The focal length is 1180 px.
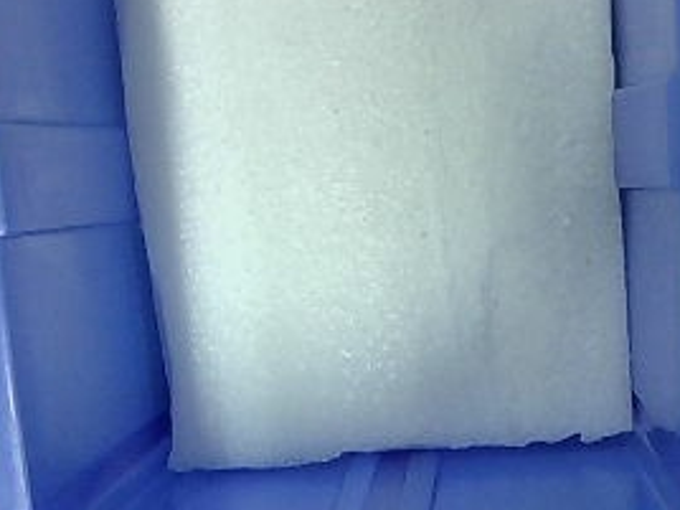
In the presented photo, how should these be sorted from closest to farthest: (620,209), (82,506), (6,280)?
1. (6,280)
2. (82,506)
3. (620,209)

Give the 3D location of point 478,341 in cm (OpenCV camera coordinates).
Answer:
(4.9, 3.0, 41.1)

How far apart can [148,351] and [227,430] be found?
0.129 ft

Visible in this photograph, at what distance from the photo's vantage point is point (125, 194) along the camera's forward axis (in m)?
0.41

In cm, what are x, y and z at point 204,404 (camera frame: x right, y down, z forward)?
(-4.8, 5.4, 42.1)

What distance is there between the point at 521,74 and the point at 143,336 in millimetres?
159

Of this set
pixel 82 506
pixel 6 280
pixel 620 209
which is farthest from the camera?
pixel 620 209

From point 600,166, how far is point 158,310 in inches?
6.37

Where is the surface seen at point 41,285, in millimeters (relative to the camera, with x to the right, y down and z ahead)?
(-85, 9, 344)

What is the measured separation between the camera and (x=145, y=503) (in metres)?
0.39

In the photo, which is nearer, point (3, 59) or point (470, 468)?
point (3, 59)

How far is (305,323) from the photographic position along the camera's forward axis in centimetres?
41.6

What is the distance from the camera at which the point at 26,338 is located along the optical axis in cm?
33.2

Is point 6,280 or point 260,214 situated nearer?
point 6,280

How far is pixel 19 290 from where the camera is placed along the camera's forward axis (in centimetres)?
32.9

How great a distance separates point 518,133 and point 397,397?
10.1 cm

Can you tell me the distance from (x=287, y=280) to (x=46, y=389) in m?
0.10

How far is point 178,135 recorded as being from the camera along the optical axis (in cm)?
41.6

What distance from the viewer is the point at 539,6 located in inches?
15.76

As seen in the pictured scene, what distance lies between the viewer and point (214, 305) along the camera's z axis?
0.42 m

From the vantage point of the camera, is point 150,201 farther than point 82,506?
Yes

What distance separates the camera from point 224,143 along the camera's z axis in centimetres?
41.4

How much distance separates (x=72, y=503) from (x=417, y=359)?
0.13 metres
